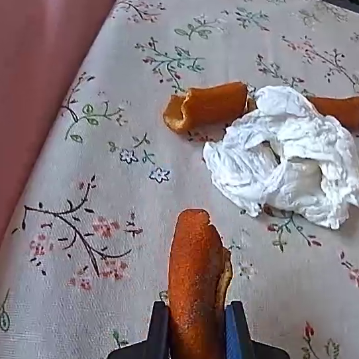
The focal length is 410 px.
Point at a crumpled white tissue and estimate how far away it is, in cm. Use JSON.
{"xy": [288, 159], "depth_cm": 19.6}
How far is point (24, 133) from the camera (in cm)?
18.3
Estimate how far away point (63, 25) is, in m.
0.23
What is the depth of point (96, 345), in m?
0.14
